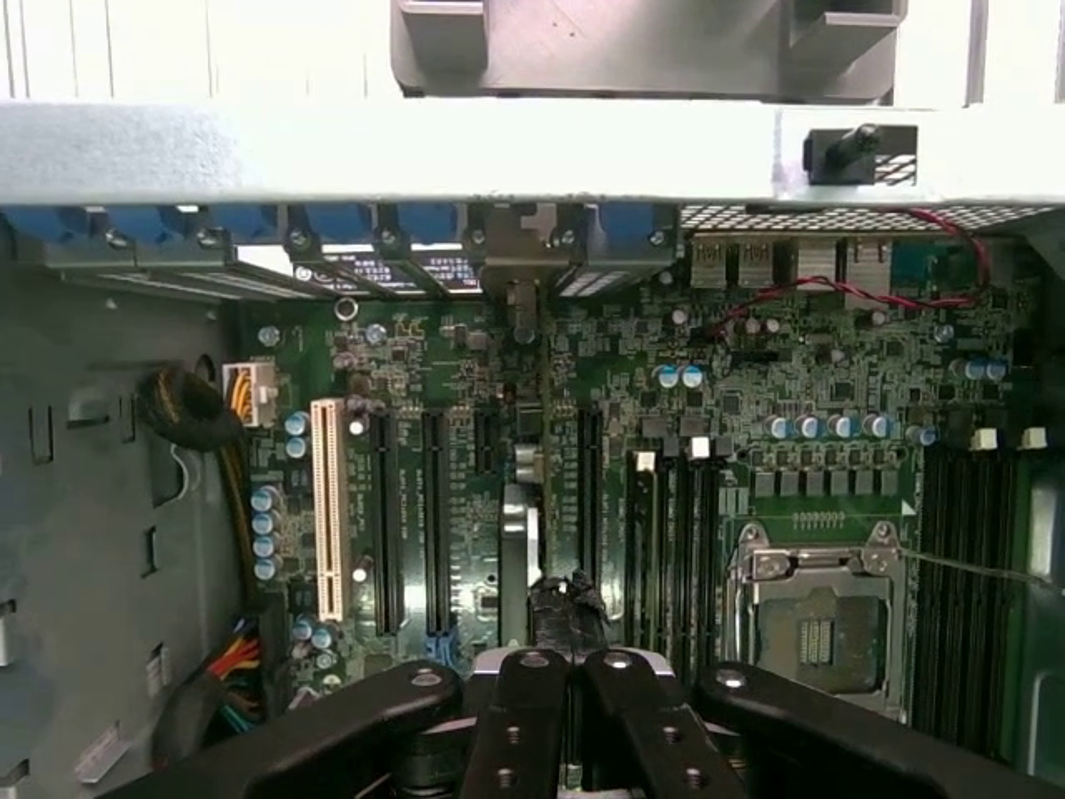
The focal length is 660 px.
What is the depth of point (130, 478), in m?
0.194
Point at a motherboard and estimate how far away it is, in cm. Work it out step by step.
Location: (683, 450)
Edges: (250, 453), (927, 484)
Span in pixels = sqrt((927 - 250)**2 + (484 - 453)**2) = 678 px
Actual span ~ 27.6 cm
Depth = focal length * actual span / span in pixels = 660 * 27.6 / 678 = 26.9 cm
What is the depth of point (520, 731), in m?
0.085
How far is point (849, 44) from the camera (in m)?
0.247
